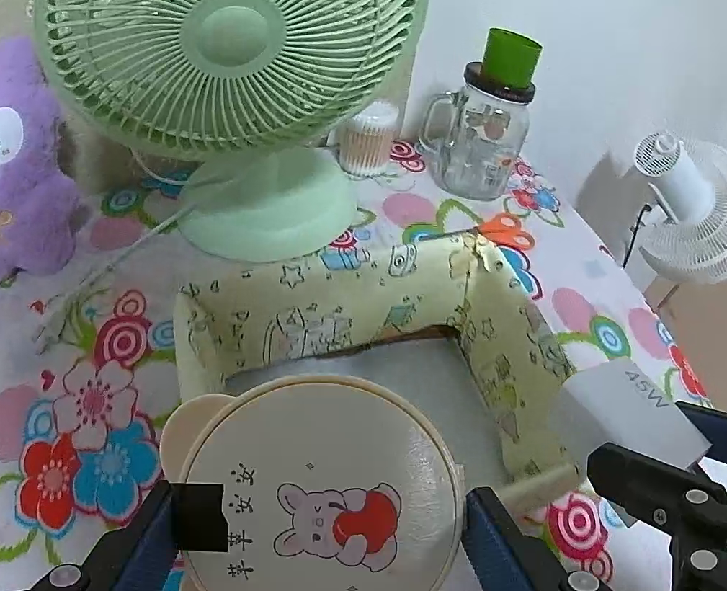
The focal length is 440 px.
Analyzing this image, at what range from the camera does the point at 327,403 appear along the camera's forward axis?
4.19 inches

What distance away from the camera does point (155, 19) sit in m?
0.170

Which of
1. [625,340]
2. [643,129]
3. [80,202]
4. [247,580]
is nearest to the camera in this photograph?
[247,580]

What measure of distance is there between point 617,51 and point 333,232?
0.584m

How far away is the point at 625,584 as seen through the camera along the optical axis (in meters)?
0.230

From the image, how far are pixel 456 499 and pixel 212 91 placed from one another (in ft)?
0.725

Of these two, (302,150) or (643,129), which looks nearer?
(302,150)

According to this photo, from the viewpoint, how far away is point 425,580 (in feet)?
0.310

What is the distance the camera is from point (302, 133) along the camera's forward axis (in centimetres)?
28.7

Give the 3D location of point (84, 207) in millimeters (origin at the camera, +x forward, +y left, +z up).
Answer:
(404, 294, 108)

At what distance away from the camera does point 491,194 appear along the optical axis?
468mm

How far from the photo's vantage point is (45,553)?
193mm

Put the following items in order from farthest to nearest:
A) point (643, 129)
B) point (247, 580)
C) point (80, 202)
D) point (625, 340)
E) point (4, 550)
point (643, 129), point (80, 202), point (625, 340), point (4, 550), point (247, 580)

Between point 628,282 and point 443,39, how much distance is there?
34.8 cm

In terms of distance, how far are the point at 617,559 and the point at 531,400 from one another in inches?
6.03

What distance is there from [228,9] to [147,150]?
0.401 ft

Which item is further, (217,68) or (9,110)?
(9,110)

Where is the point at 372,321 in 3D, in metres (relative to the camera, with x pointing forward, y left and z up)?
(0.289, -0.006, -0.017)

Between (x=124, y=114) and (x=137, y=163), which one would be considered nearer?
(x=124, y=114)

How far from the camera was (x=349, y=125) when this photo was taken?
0.435m

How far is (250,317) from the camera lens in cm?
24.4

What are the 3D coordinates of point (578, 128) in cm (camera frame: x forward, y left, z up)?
(66.4, -37.0, 29.9)

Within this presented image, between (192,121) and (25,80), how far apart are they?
7.96 inches
